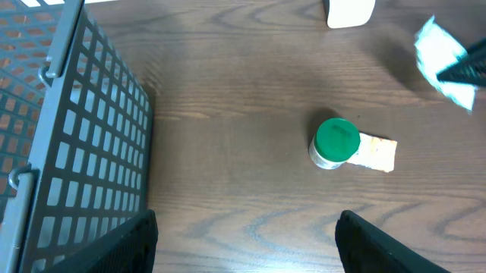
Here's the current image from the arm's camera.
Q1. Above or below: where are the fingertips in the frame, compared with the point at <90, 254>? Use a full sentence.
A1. In the frame, the fingertips are above the point at <90, 254>.

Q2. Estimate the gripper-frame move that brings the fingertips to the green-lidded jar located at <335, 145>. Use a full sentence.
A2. The gripper should go 13 centimeters to the right, 10 centimeters down and 25 centimeters forward.

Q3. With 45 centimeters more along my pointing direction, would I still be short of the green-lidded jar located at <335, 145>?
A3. no

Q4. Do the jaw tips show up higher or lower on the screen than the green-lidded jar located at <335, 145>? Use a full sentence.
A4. In the picture, the jaw tips appear lower than the green-lidded jar located at <335, 145>.

